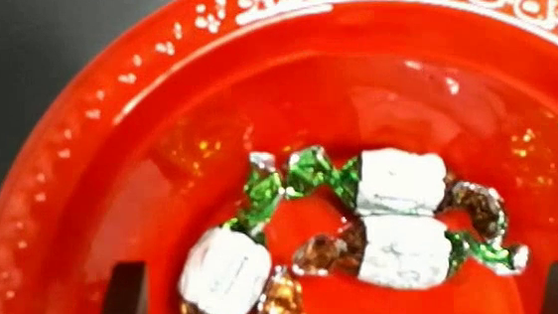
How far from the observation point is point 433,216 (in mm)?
198

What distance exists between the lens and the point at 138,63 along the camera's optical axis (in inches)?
6.26

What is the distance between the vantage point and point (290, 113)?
7.51 inches

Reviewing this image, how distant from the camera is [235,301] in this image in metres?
0.184

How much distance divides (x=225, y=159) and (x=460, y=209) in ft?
0.211

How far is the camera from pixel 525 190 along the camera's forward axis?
0.193 m

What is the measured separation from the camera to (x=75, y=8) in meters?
0.212

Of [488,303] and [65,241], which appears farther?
[488,303]

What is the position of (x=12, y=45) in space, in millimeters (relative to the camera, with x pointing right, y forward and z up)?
(-78, 208, 33)

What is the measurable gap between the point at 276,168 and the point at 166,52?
5.0cm

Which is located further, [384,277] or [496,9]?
[384,277]

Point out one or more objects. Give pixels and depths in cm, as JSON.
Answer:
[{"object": "sweets", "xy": [405, 254], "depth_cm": 19.2}, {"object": "red bowl", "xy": [417, 30], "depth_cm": 17.4}]

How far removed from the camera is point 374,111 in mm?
193

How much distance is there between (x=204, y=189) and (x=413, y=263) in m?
0.058

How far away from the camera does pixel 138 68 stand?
15.9cm

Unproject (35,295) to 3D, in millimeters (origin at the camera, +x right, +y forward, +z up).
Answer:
(-54, 155, -31)

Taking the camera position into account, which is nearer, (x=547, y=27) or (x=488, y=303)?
(x=547, y=27)

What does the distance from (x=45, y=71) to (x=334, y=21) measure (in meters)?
0.089
